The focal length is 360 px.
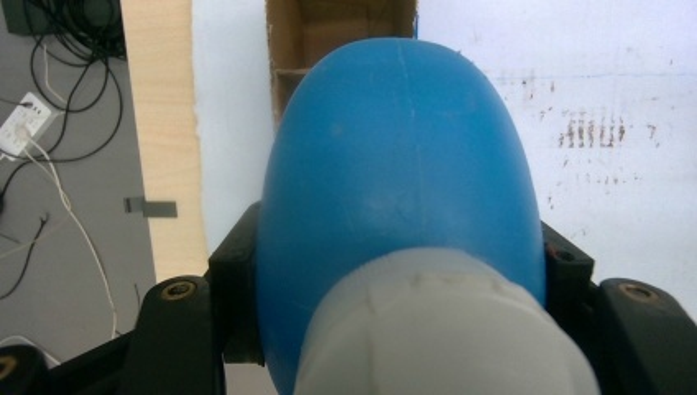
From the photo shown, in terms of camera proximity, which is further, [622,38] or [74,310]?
[74,310]

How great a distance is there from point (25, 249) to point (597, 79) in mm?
1613

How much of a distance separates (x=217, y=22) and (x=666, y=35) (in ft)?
1.592

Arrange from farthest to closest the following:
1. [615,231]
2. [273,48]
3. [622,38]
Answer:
1. [615,231]
2. [622,38]
3. [273,48]

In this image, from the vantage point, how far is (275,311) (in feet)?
0.237

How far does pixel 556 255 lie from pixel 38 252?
1571 millimetres

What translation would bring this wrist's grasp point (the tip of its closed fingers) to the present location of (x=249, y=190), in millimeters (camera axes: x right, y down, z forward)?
(-131, -17, 321)

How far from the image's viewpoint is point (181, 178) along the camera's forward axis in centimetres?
45.0

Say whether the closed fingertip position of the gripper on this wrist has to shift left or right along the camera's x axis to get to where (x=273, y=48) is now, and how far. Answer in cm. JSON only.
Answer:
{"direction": "left", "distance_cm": 6.1}

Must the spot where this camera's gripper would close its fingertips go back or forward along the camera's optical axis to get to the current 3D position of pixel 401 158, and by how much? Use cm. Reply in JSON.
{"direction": "back", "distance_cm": 4.4}

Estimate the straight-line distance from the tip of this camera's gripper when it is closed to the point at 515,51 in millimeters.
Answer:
363

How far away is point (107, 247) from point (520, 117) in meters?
1.287

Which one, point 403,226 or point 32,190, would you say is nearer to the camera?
point 403,226

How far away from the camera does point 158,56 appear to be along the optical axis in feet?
1.380

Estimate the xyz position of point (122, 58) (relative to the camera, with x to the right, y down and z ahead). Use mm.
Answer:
(-673, -415, 1052)

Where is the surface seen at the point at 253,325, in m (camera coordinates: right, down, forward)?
(-0.020, 0.027, 0.076)

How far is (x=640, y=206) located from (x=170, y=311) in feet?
1.679

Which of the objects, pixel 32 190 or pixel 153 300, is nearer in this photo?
pixel 153 300

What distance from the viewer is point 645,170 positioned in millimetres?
406

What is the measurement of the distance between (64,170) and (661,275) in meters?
1.479

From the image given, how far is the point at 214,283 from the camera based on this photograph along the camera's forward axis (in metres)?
0.075

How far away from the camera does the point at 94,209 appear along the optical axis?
1154 mm

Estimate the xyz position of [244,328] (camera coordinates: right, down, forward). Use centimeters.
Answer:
(-2.2, 2.8, 7.6)

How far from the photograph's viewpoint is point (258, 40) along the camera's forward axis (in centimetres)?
39.9

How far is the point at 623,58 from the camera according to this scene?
383 mm

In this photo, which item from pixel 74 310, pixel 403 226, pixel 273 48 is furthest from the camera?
pixel 74 310

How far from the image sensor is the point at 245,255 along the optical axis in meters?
0.076
